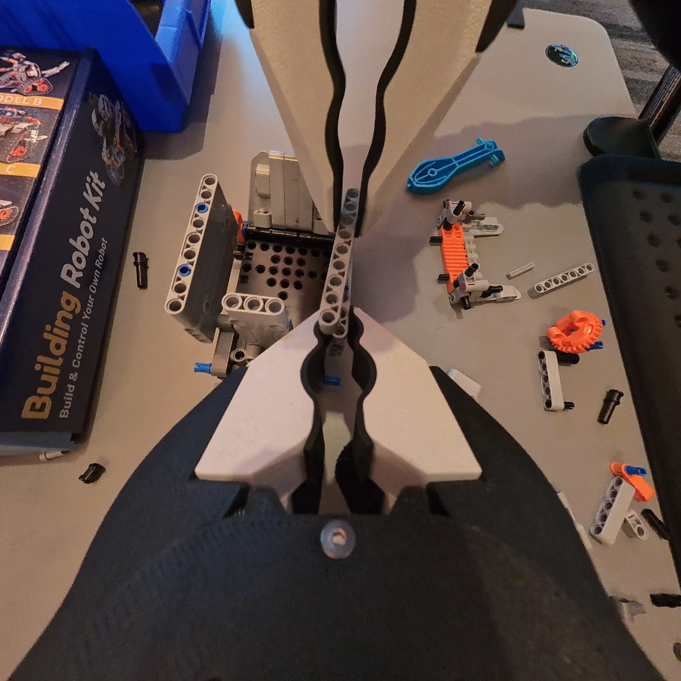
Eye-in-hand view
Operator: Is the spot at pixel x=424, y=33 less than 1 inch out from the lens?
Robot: nope
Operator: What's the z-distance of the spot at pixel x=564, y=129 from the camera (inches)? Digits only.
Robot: 10.6
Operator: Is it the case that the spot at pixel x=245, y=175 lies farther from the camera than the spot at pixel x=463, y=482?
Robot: yep
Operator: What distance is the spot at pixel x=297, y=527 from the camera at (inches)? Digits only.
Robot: 2.0
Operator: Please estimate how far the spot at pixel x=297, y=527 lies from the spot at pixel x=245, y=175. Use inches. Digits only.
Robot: 9.7
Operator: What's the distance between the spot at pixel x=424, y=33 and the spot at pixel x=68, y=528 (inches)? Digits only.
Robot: 9.9
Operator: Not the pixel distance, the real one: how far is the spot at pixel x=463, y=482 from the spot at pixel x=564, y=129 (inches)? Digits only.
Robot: 14.2
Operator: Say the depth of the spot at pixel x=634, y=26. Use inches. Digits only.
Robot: 64.6
